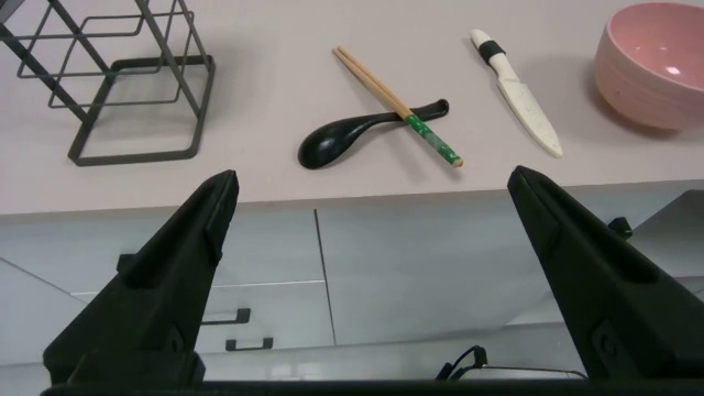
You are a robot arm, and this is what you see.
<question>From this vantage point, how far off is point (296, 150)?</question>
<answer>34.8 cm</answer>
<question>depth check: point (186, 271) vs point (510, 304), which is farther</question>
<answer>Point (510, 304)</answer>
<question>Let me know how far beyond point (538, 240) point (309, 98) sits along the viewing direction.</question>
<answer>28.4 cm</answer>
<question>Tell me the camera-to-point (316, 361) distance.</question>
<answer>94.9 cm</answer>
